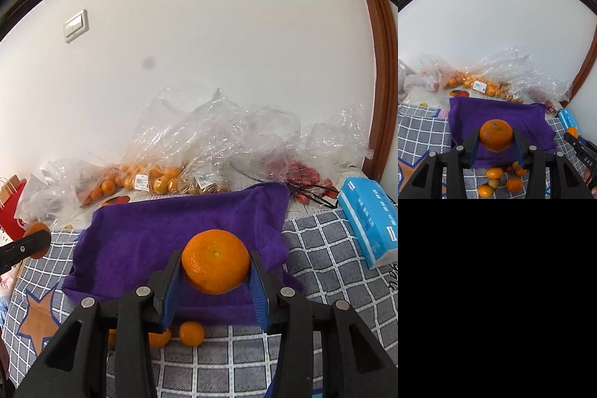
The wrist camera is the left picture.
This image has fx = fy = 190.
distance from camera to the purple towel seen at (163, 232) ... 33.4 centimetres
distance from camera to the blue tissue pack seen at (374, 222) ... 18.2 centimetres
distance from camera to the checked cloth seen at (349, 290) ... 16.9 centimetres
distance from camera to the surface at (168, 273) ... 9.0 centimetres
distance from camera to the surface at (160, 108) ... 34.0 centimetres
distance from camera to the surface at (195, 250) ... 10.4 centimetres
